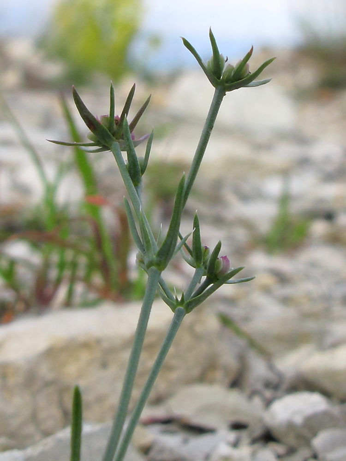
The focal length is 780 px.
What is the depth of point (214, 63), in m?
0.131
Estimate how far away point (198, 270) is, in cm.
13.7
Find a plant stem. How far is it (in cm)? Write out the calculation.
Position in the image: (203, 140)
Edges: (183, 205), (221, 87)
Apparent size = sqrt((221 - 183)**2 + (205 - 87)**2) = 124 px
Physical size ~ 2.1 cm
Depth = focal length * physical size / apparent size = 780 * 2.1 / 124 = 13.2 cm
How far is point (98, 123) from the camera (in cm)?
13.2
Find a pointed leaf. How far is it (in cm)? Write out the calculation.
Position in the image: (172, 230)
Edges: (161, 268), (184, 174)
Apparent size = sqrt((184 - 161)**2 + (268 - 174)**2) = 97 px
Physical size ~ 1.6 cm
Depth = focal length * physical size / apparent size = 780 * 1.6 / 97 = 12.9 cm
